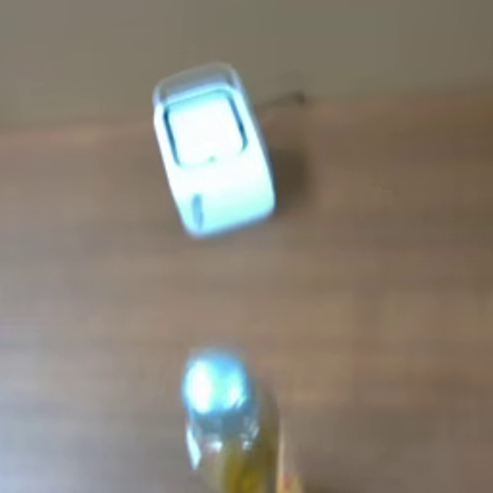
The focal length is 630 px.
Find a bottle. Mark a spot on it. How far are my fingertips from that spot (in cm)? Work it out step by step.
Where the fingertips would meet: pixel (269, 397), depth ≈ 9.5 cm
Bottle: pixel (235, 447), depth ≈ 28.1 cm
Forward = object depth - fingertip depth = 28.1 - 9.5 = 18.6 cm
Right of the fingertips ≈ -1.6 cm
Down from the fingertips ≈ 9.1 cm
Total distance = √(forward² + right² + down²) = √(18.6² + (-1.6)² + 9.1²) = 20.8 cm
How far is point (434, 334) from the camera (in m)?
0.460
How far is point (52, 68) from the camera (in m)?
0.758
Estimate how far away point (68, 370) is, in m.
0.495
